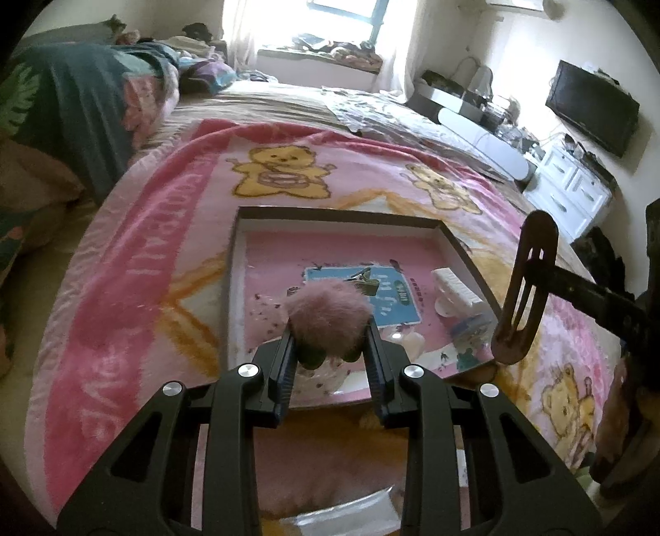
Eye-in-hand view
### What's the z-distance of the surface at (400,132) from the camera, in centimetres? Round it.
78 cm.

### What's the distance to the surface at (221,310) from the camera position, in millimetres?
191 mm.

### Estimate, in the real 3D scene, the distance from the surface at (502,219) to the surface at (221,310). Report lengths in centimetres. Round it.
66 cm.

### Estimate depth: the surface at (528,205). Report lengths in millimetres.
746 mm.

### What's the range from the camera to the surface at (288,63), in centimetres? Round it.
197 cm.

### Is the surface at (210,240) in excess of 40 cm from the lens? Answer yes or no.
No.

